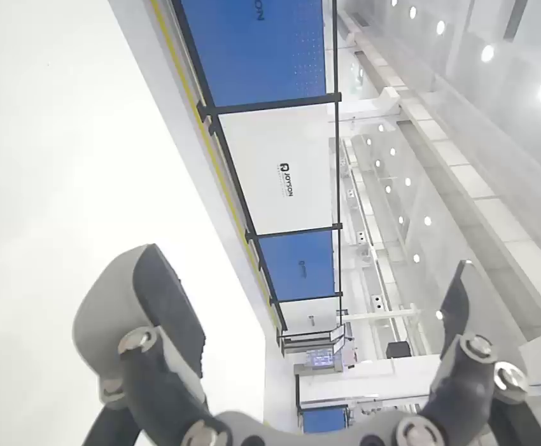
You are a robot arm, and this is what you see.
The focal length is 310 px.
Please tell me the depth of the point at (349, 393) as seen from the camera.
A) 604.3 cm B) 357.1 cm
B)
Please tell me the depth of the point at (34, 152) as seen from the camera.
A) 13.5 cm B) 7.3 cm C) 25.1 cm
C)
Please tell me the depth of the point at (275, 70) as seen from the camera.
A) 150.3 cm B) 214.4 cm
B)
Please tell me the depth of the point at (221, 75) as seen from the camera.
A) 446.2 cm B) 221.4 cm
B)
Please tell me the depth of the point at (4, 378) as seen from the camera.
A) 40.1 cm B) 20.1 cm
B)
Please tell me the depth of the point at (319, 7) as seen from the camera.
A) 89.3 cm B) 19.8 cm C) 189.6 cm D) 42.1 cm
C)
